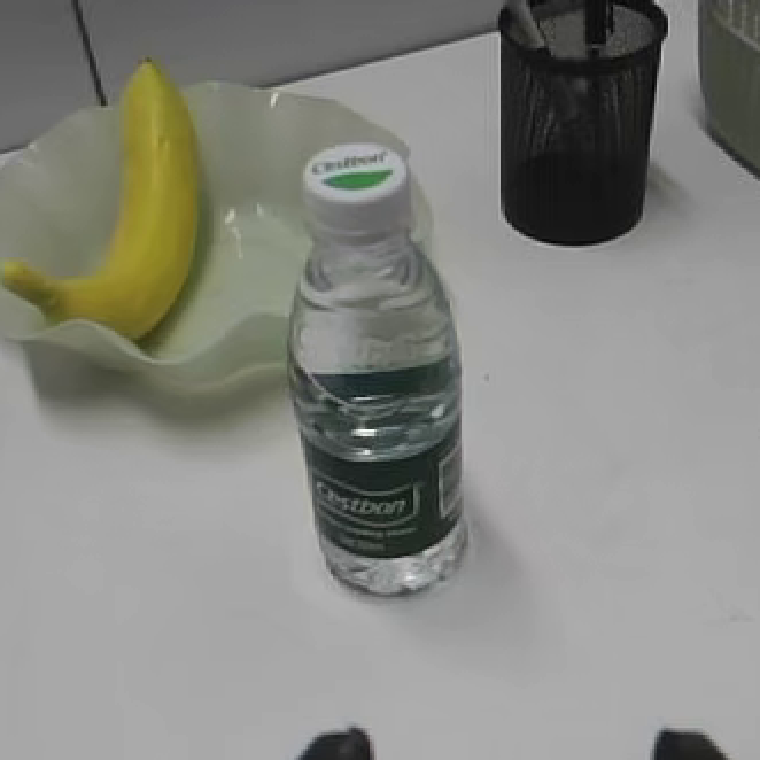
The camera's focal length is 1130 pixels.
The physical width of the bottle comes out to 6 centimeters.
